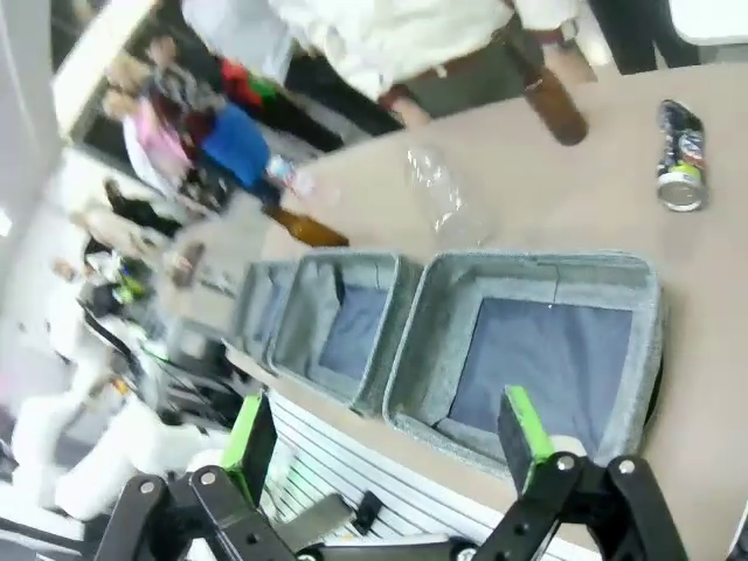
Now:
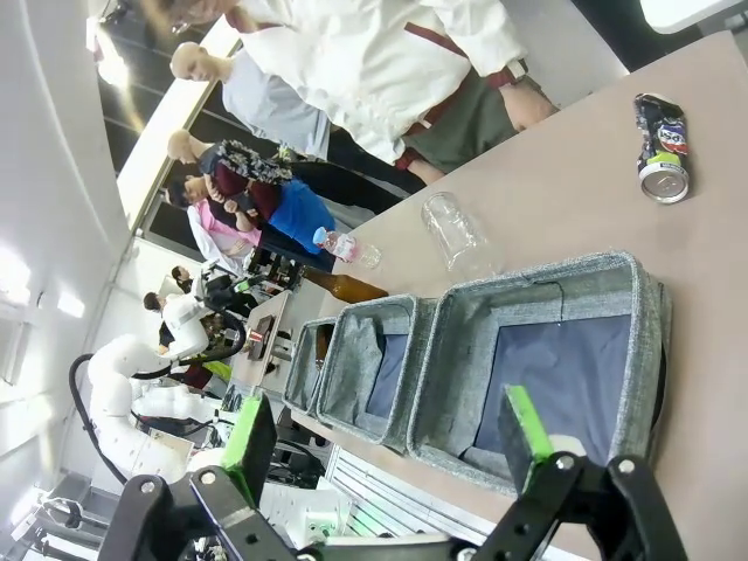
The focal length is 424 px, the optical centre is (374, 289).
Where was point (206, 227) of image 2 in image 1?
[141, 142]
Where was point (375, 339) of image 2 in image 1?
[335, 289]
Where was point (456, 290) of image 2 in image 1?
[447, 256]
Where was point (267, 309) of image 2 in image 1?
[196, 234]
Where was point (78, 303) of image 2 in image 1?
[6, 220]
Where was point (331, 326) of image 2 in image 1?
[282, 268]
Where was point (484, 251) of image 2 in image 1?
[473, 216]
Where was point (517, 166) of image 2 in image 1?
[512, 134]
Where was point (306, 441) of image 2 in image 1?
[230, 377]
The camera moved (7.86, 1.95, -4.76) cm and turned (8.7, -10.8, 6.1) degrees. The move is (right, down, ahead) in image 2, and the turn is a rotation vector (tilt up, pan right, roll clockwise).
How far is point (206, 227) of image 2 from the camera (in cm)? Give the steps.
Match in image 1: (141, 142)
Lens distortion: too large to triangulate
Depth by eye ≈ 286.1 cm
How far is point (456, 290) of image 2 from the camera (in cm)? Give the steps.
Match in image 1: (447, 256)
Lens distortion: small
Corrected for the turn = (447, 256) rotated by (-8.7, 10.8, -6.1) degrees = (532, 308)
Disparity in x = 532 − 456 = 76 px
Pixels from centre = 532 − 374 = 158 px
Depth = (focal length × move right − pixels from centre × move ahead) / disparity = (424 × 7.86 − 158 × (-4.76)) / 76 = (3332.64 − (-752.08)) / 76 = 4084.72 / 76 = 53.7 cm
